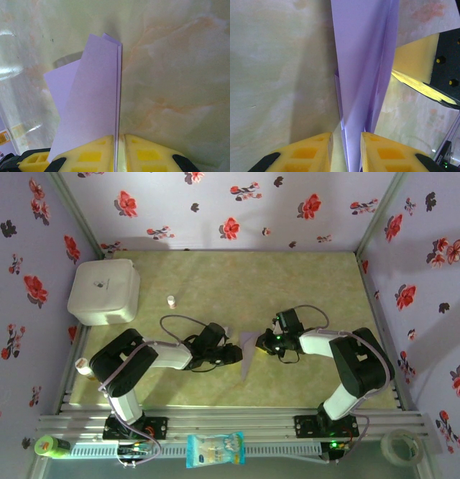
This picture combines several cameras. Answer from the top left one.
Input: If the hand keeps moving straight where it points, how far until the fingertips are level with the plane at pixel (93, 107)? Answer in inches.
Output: 0.2 inches.
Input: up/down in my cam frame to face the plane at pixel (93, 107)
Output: Up.
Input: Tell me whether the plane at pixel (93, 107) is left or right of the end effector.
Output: Left.
